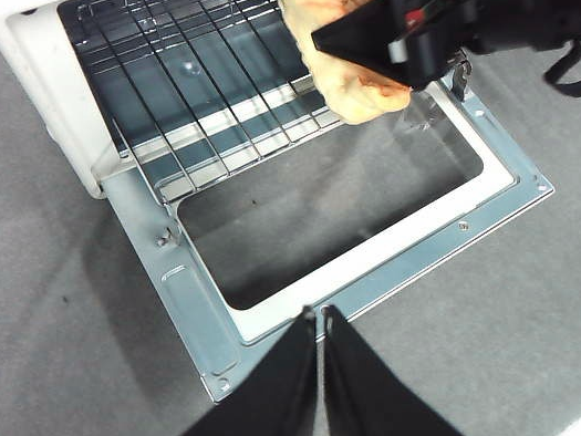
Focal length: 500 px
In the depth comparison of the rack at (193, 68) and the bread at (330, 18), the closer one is the bread.
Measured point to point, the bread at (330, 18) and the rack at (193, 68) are 13.8cm apart.
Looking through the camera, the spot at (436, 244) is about 35.0cm away.
